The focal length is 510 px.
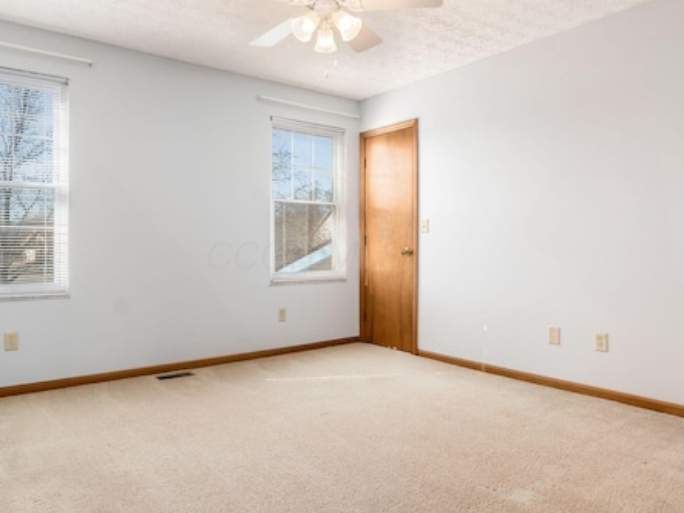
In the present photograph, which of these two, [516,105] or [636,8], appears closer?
[636,8]

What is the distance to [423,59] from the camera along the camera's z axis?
4047 millimetres

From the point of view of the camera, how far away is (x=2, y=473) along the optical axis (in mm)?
2099

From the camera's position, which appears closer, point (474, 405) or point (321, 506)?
point (321, 506)

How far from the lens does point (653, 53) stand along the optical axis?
3195 millimetres

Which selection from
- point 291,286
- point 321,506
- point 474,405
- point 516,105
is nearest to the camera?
point 321,506

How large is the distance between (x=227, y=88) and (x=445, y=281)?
2.47m

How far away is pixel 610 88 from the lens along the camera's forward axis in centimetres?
340

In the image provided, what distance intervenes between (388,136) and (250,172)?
4.60 ft

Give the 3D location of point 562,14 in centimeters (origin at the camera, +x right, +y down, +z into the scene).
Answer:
(138, -153, 332)

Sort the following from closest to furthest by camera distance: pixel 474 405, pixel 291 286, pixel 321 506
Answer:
pixel 321 506 < pixel 474 405 < pixel 291 286

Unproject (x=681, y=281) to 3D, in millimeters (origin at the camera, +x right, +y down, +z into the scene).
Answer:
(1949, 146, 3097)

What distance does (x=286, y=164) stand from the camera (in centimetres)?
471

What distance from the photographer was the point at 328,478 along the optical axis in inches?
85.0

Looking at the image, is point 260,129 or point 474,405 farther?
point 260,129

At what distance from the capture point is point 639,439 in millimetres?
2707

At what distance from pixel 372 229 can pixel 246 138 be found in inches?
60.9

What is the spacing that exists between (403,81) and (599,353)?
2.72m

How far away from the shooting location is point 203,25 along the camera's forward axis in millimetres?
3312

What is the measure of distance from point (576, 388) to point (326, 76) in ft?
10.1

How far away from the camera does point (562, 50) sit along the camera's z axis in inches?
143

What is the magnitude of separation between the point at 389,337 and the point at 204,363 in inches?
70.0

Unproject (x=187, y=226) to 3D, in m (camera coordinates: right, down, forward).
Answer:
(-1.25, -0.24, 4.00)
